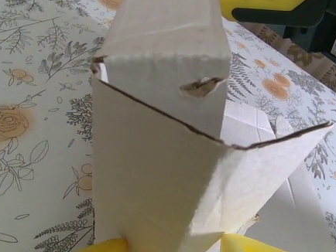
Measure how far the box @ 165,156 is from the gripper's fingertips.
47 mm, roughly.
